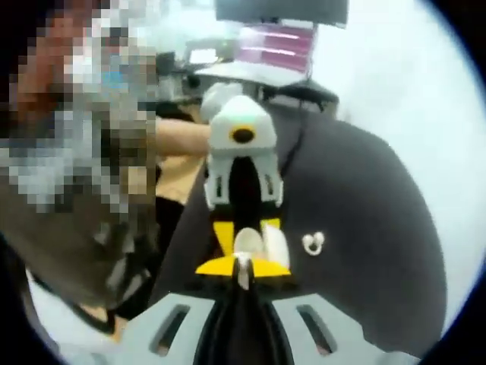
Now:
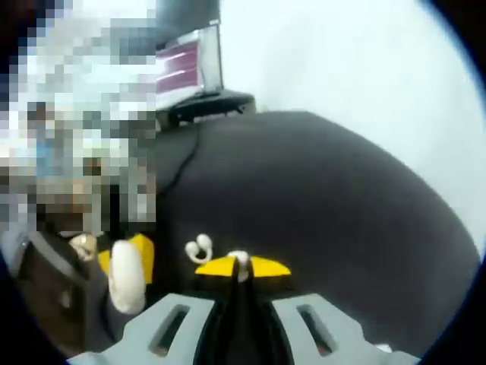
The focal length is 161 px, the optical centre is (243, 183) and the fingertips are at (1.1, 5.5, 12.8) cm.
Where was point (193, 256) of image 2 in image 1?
[307, 247]
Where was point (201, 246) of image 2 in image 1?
[316, 241]
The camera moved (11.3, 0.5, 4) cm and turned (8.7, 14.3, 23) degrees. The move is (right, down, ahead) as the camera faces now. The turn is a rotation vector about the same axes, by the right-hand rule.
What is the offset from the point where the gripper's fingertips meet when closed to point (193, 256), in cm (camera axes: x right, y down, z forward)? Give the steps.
Same point in image 1: (307, 247)
Lens distortion: too large to triangulate
Depth by eye ≈ 14.1 cm
Right of the camera ≈ -4.9 cm
Down from the camera ≈ 7.2 cm
From the fingertips = (right, down, depth) - fingertips = (-4.9, 7.2, 14.1) - (1.1, 5.5, 12.8) = (-6.0, 1.7, 1.3) cm
If I closed now, would that point be between the fingertips? no
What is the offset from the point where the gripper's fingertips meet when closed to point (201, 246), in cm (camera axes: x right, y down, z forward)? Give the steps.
Same point in image 1: (316, 241)
Lens distortion: too large to triangulate
Depth by eye ≈ 14.4 cm
Right of the camera ≈ -4.0 cm
Down from the camera ≈ 6.1 cm
From the fingertips = (right, down, depth) - fingertips = (-4.0, 6.1, 14.4) - (1.1, 5.5, 12.8) = (-5.1, 0.6, 1.6) cm
If I closed now, would that point be between the fingertips? no
